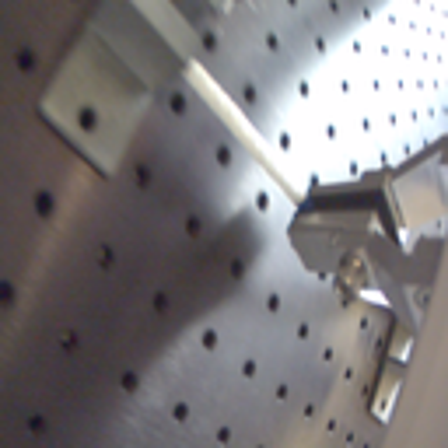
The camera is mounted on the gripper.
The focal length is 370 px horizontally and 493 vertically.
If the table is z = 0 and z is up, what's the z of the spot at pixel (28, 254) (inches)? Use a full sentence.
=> Relative to the table, the height of the spot at pixel (28, 254) is 0.0 inches.
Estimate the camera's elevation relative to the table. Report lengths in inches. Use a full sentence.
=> The lens's height over the table is 4.7 inches.
